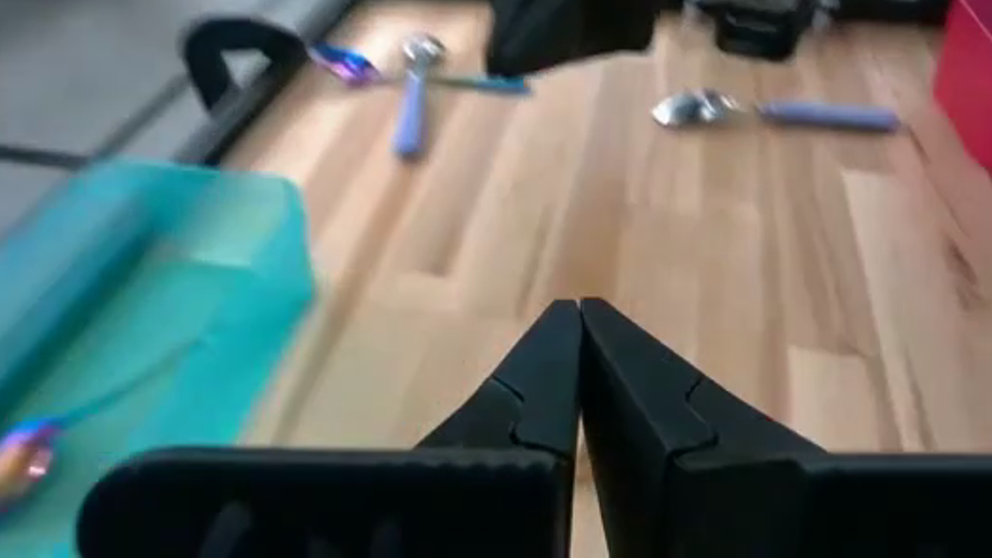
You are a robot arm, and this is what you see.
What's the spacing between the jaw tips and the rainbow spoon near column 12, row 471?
11.4 in
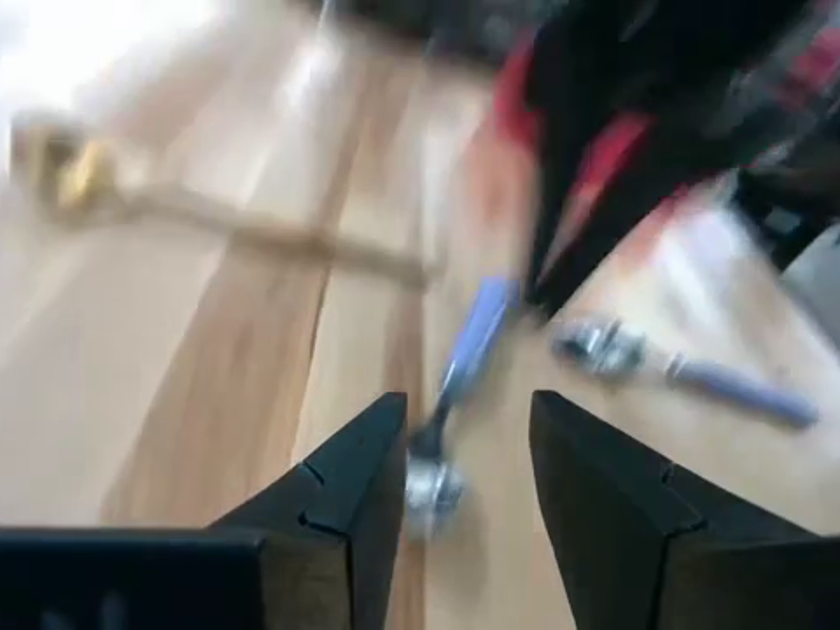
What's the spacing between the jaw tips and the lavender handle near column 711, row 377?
9.2 in
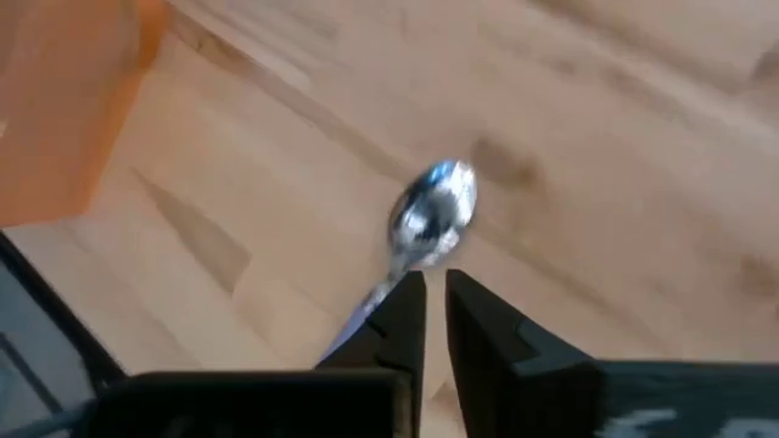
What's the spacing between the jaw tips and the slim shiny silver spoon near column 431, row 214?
3.2 in
